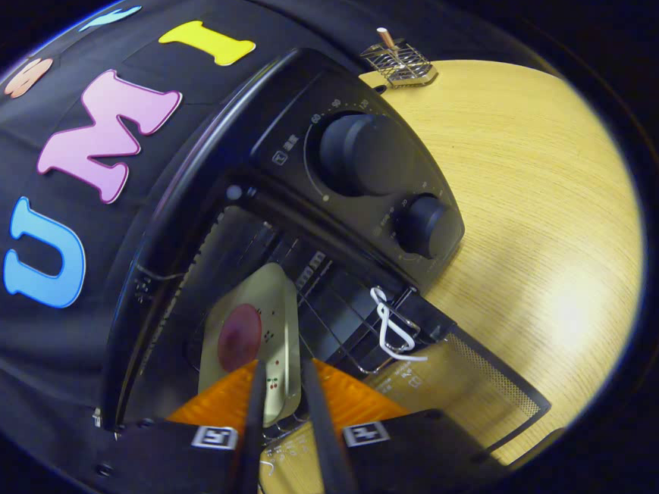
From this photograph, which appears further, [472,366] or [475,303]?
[475,303]

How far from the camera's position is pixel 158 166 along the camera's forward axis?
0.462 m

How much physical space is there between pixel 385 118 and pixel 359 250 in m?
0.068

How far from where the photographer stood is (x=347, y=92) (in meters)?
0.079

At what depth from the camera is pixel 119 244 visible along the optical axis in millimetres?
457

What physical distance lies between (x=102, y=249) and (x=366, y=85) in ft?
2.241

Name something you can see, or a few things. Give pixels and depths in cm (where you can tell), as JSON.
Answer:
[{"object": "open glass door", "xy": [470, 391]}, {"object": "toaster oven", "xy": [318, 209], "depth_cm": 9.4}]

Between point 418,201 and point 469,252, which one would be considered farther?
point 469,252

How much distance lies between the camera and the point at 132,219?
1.517ft

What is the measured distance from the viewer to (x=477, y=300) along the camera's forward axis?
15.8 cm

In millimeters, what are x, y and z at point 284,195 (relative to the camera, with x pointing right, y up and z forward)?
(-15, 21, 86)

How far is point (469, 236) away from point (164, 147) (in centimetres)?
62.5

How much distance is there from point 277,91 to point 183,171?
0.046 metres

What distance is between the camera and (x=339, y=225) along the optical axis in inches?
4.04

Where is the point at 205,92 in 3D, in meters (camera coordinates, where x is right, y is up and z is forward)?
(-0.278, 0.461, 0.452)

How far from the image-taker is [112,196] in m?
0.417

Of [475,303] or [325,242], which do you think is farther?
[475,303]

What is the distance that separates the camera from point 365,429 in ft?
0.187
